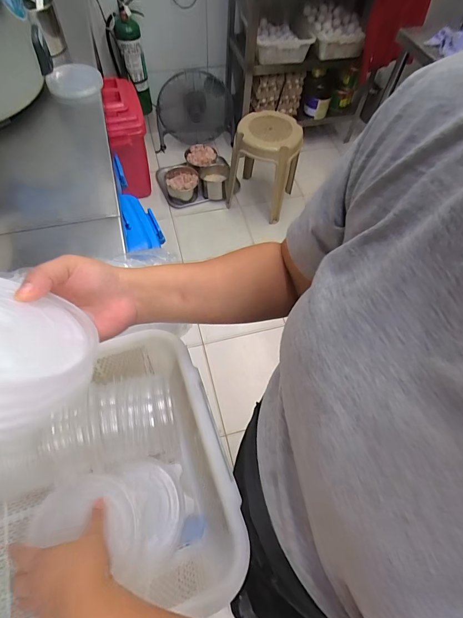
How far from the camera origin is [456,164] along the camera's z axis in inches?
6.93

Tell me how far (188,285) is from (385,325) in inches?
8.31

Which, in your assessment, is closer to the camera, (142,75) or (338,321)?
(338,321)

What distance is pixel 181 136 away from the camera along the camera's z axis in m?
2.15

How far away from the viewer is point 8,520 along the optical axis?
0.42m

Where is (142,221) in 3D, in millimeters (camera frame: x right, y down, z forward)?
(-291, -286, 1058)

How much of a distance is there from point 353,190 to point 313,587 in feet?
0.97

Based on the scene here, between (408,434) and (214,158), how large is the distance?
6.622 ft

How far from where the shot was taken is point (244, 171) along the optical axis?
6.127 ft

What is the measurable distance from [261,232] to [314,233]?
1779mm

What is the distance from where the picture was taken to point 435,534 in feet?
0.47

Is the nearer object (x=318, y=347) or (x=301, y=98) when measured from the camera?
(x=318, y=347)

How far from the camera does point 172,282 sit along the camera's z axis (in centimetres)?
34.1

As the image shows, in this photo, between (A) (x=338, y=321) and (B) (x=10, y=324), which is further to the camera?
(B) (x=10, y=324)

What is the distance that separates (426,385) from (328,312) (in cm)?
6.8

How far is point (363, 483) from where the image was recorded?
175mm

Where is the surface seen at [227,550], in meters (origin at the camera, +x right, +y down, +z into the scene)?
(-0.004, 0.255, 0.343)

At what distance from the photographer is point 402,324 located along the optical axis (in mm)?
185

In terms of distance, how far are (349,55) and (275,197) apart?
0.76 metres

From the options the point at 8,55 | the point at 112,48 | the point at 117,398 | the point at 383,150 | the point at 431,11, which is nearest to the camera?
the point at 383,150

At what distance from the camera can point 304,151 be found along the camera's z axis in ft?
6.24

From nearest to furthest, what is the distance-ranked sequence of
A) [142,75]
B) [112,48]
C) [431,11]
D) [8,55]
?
[8,55] → [431,11] → [112,48] → [142,75]

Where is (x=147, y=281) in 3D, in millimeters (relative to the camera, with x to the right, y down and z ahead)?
(-86, -28, 330)
